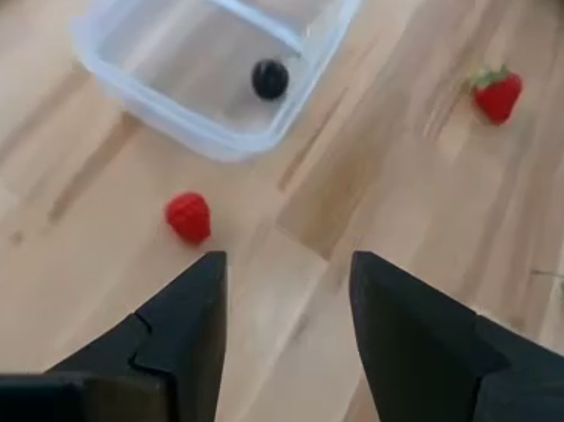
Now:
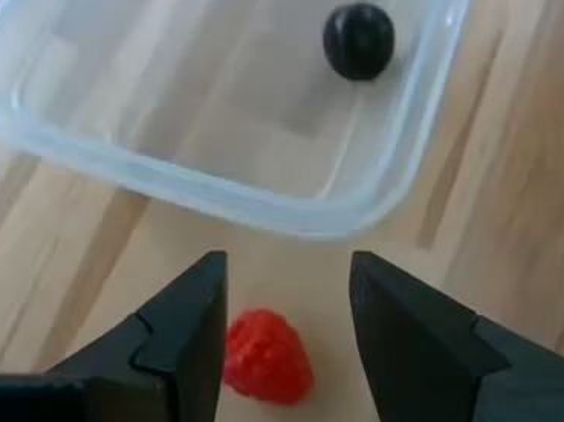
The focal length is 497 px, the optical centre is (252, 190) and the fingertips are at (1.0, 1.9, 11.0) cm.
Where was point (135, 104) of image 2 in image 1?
[146, 66]
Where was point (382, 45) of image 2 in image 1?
[280, 85]
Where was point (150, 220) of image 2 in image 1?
[137, 141]
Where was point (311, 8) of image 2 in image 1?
[247, 54]
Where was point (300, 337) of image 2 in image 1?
[209, 206]
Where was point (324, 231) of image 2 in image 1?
[238, 152]
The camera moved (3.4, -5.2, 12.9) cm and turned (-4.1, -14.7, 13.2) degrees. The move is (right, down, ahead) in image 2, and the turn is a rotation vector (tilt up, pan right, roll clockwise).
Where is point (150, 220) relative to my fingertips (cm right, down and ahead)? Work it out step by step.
Same point in image 1: (137, 141)
Lens distortion: small
With the camera's turn undone = (137, 141) rotated by (4.1, 14.7, -13.2) degrees = (253, 119)
Parallax in x = 253 - 150 = 103 px
Pixels from centre = 253 - 252 = 1 px
Depth = (focal length * move right - pixels from centre * move ahead) / parallax = (497 * 3.4 - 1 * 12.9) / 103 = (1689.8 - 12.9) / 103 = 1676.9 / 103 = 16.3 cm
Right of the camera = (x - centre x) * depth / focal length = (150 - 252) * 16.3 / 497 = -3.3 cm
Down from the camera = (y - centre y) * depth / focal length = (220 - 190) * 16.3 / 497 = 1.0 cm
Offset = (right, down, depth) - fingertips = (-3.3, 1.0, 16.3) - (1.0, 1.9, 11.0) = (-4.3, -0.9, 5.3) cm
Between the fingers? no
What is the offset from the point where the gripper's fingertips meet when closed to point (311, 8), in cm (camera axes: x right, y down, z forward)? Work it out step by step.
Same point in image 1: (247, 54)
Lens distortion: small
With the camera's turn undone = (247, 54) rotated by (4.1, 14.7, -13.2) degrees = (340, 1)
Parallax in x = 340 - 311 = 29 px
Pixels from centre = 340 - 252 = 88 px
Depth = (focal length * move right - pixels from centre * move ahead) / parallax = (497 * 3.4 - 88 * 12.9) / 29 = (1689.8 - 1135.2) / 29 = 554.6 / 29 = 19.1 cm
Right of the camera = (x - centre x) * depth / focal length = (311 - 252) * 19.1 / 497 = 2.3 cm
Down from the camera = (y - centre y) * depth / focal length = (8 - 190) * 19.1 / 497 = -7.0 cm
Offset = (right, down, depth) - fingertips = (2.3, -7.0, 19.1) - (1.0, 1.9, 11.0) = (1.3, -8.9, 8.1) cm
Between the fingers? no
